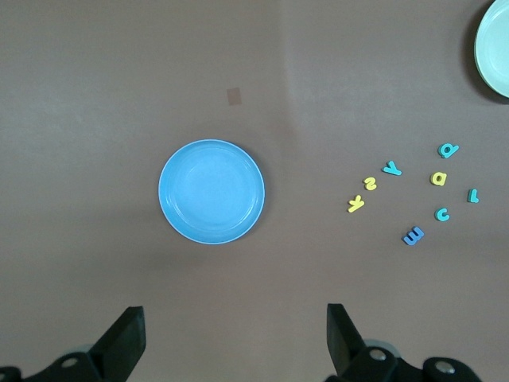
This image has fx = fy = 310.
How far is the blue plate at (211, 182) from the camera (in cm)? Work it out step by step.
Actual span ≈ 19.7 cm
Opposite edges: (158, 191), (264, 191)
Span in pixels = 264 − 158 = 106 px
Distance = focal length × actual span ÷ span in pixels = 310 × 19.7 ÷ 106 = 57.6 cm
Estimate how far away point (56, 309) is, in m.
0.635
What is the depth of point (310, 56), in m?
0.558
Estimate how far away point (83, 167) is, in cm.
59.0
